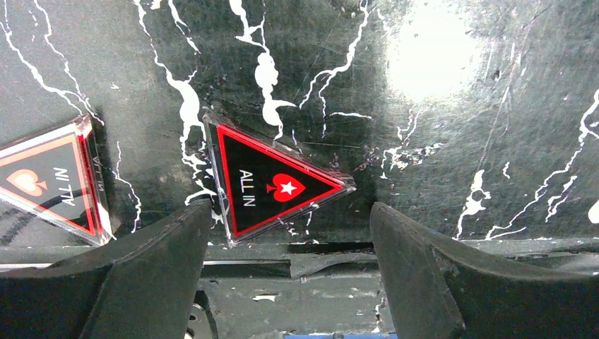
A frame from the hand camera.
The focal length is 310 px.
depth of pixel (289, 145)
About 13.2 cm.
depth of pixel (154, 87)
About 11.9 cm.
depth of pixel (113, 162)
About 13.7 cm.
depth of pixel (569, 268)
About 18.1 cm.
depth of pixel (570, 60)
About 11.2 cm.
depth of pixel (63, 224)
About 14.8 cm.
